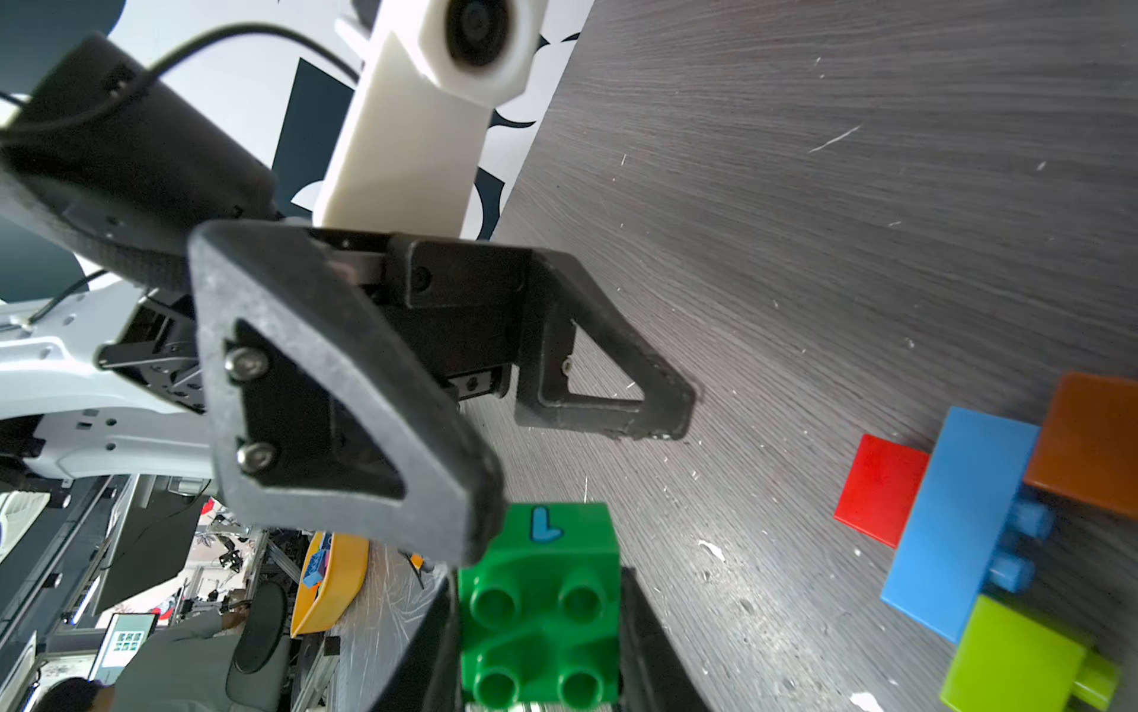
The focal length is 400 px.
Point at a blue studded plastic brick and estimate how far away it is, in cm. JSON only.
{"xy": [969, 517], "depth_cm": 11.7}
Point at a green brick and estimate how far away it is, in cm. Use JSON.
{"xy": [539, 594], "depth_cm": 7.3}
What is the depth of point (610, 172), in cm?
39.0
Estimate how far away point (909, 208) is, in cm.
17.7
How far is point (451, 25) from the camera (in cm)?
9.7
